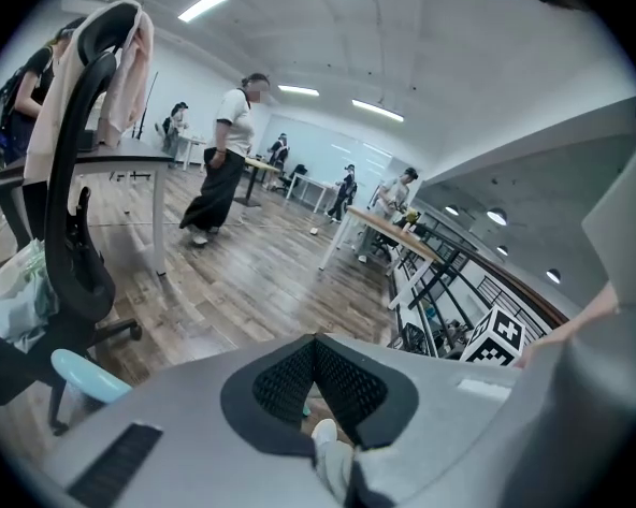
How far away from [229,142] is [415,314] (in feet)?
8.210

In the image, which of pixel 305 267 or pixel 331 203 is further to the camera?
pixel 331 203

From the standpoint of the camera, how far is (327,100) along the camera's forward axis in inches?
149.80

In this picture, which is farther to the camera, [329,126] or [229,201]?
[329,126]

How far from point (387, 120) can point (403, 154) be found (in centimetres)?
103.8

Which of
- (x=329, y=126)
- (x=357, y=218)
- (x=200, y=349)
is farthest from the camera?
(x=329, y=126)

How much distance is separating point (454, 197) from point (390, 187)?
4.998 m

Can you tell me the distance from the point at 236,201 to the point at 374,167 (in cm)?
372.9

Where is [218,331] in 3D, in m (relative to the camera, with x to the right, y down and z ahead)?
(-0.549, 0.433, 0.771)

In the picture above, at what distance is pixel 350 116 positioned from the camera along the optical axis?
379.1 cm

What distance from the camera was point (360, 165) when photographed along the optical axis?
425.0 cm

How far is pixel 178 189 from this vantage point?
2000mm

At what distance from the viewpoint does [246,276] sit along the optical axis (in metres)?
1.236

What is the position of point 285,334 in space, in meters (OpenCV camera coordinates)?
(-0.205, 0.510, 0.956)

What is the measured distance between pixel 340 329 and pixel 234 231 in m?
1.496

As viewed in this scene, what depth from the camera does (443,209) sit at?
5.300 meters

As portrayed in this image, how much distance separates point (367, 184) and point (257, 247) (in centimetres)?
393.2

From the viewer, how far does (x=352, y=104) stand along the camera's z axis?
3616mm

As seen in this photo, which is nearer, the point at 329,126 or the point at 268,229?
the point at 268,229

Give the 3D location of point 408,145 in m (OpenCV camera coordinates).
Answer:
(2.448, -2.906, 3.549)

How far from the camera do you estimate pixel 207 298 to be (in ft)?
2.982

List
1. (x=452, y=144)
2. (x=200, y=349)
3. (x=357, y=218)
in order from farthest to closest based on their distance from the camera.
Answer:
1. (x=452, y=144)
2. (x=357, y=218)
3. (x=200, y=349)

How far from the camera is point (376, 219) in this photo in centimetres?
161.5
